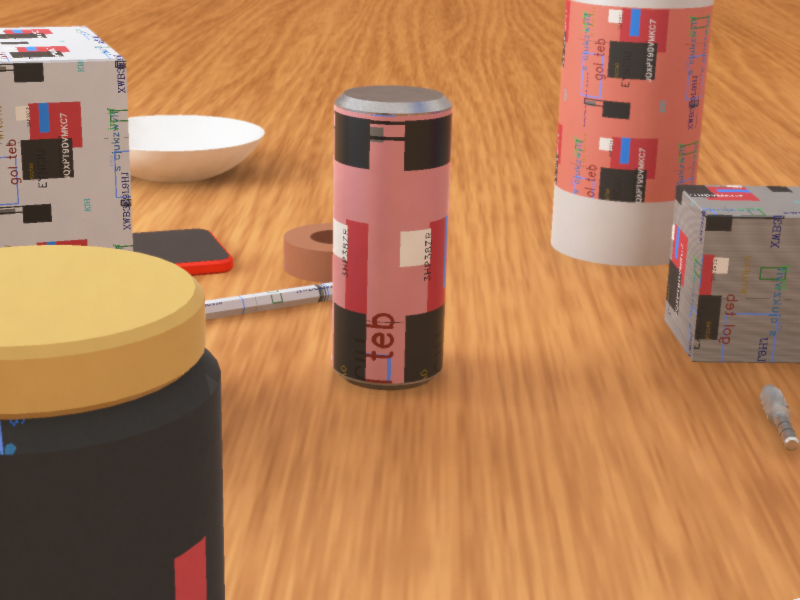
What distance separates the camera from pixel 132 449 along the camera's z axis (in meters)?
0.27

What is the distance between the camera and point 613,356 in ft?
2.23

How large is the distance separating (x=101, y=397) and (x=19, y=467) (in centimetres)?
2.0

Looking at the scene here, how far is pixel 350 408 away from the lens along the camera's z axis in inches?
23.94

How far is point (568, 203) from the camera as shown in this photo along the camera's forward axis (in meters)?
0.84

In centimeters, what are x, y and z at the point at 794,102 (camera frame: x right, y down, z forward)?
(40.9, -20.5, 140.8)

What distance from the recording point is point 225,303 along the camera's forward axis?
71.8cm

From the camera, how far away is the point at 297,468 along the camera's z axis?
548 millimetres

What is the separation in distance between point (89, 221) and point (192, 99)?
0.84m

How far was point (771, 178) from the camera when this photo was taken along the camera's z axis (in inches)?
42.09

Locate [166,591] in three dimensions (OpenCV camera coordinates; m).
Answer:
(-0.049, 0.061, 0.285)

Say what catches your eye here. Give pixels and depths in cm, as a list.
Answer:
- bowl (188, 138): 108.1 cm
- plug (779, 415): 59.2 cm

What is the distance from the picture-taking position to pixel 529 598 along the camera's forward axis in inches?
17.99

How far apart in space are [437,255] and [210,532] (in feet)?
1.09

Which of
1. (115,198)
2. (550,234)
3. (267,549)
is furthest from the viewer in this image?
(550,234)

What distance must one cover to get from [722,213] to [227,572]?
1.031 feet

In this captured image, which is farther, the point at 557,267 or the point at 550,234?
the point at 550,234

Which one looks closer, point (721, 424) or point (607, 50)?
point (721, 424)
